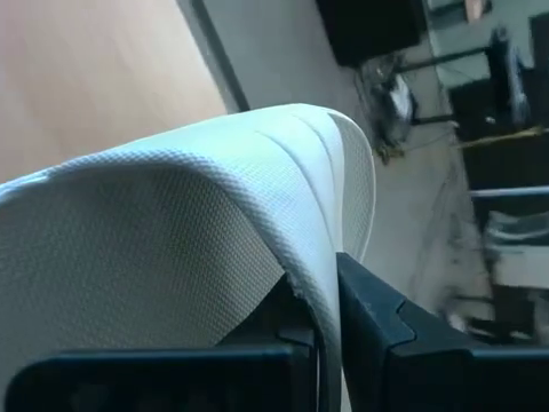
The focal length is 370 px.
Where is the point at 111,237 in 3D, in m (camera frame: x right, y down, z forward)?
(-0.055, 0.011, 0.128)

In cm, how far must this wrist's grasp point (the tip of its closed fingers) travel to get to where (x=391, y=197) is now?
294.3

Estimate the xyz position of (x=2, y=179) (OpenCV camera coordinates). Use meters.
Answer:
(-0.205, -0.020, 0.292)

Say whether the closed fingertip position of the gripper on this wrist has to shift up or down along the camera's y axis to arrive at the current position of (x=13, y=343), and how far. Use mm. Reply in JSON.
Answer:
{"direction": "down", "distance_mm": 28}

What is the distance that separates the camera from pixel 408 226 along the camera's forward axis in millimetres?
3153

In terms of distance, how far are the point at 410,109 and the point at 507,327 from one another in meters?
2.30

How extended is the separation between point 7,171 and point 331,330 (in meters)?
0.31

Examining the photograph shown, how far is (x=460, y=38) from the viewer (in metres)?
3.21

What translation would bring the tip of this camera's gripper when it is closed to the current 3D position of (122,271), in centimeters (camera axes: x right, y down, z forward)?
(-7.0, 0.5, 2.4)

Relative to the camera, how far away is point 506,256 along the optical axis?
13.107 feet

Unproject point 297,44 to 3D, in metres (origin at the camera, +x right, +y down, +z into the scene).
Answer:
(0.133, -0.897, 2.051)

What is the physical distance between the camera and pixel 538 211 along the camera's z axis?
12.403 feet

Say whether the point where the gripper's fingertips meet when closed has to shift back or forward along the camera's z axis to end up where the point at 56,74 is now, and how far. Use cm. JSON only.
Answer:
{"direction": "forward", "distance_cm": 21.5}

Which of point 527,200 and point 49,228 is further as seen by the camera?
point 527,200

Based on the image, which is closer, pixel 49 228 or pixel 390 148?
pixel 49 228

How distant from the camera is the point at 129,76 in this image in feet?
1.24

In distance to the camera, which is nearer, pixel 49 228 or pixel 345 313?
pixel 345 313

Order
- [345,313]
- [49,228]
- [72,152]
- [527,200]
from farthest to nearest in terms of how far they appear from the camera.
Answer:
[527,200] → [72,152] → [49,228] → [345,313]

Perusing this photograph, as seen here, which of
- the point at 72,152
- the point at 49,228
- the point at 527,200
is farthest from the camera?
the point at 527,200

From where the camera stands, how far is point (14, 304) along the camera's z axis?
127 millimetres

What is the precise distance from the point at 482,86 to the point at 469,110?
0.23 m

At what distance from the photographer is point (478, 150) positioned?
3.77m

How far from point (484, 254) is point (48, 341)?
470.0 centimetres

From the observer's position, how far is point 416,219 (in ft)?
10.82

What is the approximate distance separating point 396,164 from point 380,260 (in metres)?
0.82

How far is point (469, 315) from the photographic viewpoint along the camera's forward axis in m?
3.69
